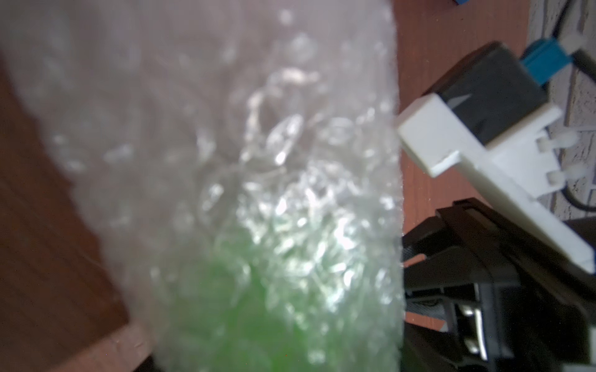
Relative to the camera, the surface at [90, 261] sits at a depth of 0.083 m.
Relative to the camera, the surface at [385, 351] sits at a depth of 0.070 m.
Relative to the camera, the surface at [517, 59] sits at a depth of 0.086 m.
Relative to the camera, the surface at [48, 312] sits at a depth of 0.078 m.
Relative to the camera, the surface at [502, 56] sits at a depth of 0.086 m.
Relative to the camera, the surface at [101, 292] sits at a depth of 0.086 m.
